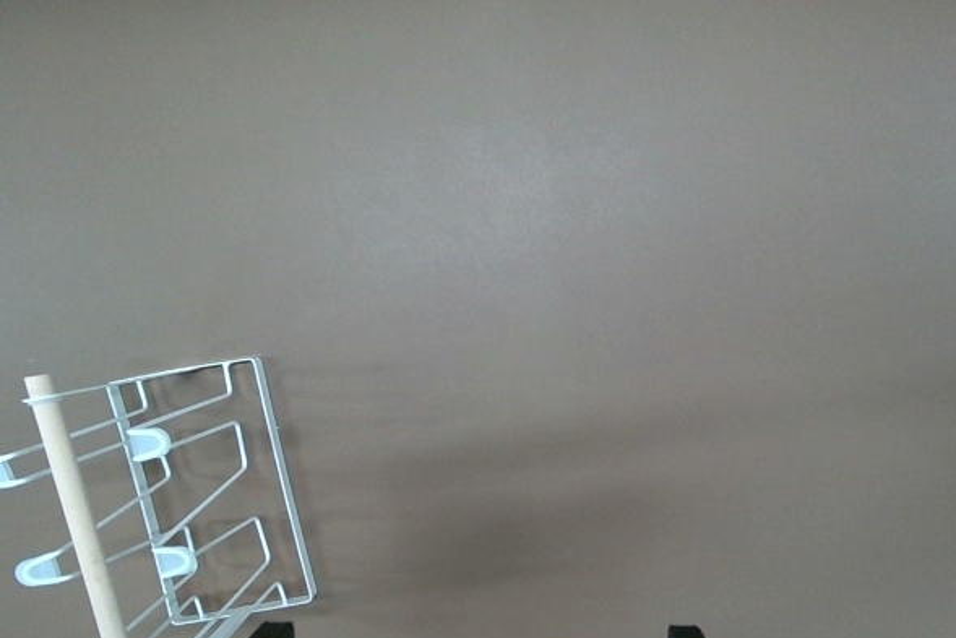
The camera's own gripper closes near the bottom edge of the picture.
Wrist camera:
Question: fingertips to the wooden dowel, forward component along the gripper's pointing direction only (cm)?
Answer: 20.7 centimetres

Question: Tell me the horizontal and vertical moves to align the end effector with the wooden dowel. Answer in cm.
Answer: 26.7 centimetres left, 1.9 centimetres up

